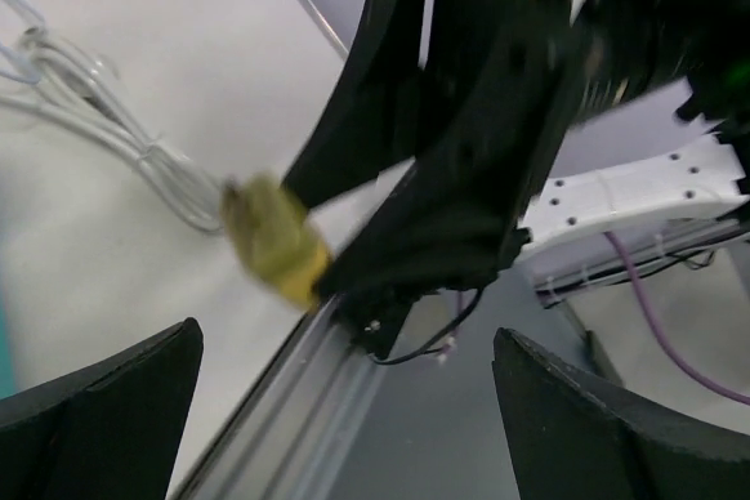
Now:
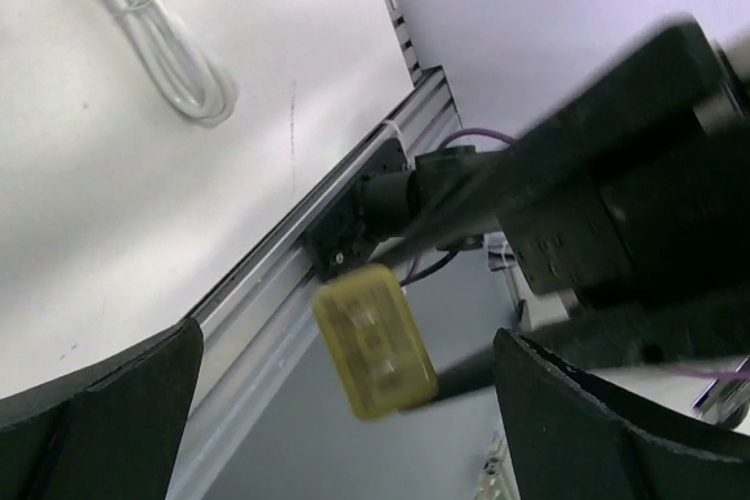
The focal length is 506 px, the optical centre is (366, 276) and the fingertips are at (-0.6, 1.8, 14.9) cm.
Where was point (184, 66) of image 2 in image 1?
[194, 189]
